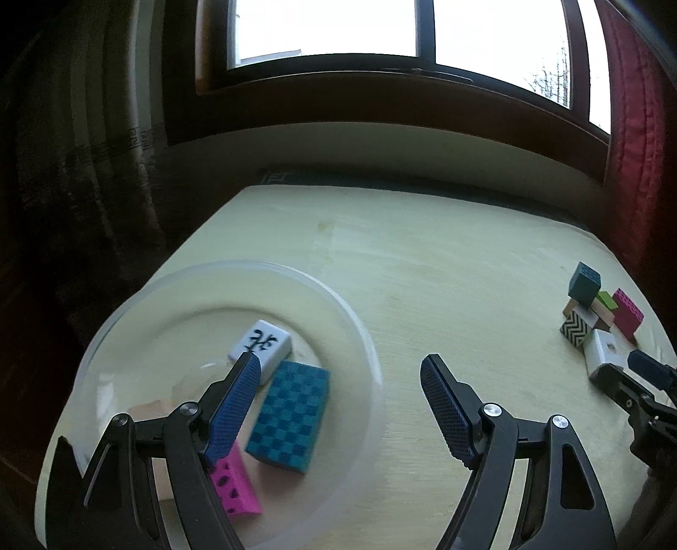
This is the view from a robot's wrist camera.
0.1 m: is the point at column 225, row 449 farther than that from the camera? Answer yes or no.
No.
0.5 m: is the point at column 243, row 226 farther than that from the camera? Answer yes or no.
No.
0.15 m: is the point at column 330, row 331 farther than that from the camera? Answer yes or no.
Yes.
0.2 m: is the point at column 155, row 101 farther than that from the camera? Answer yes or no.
Yes.
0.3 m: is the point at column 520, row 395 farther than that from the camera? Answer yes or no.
No.
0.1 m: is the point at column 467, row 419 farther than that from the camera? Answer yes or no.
No.
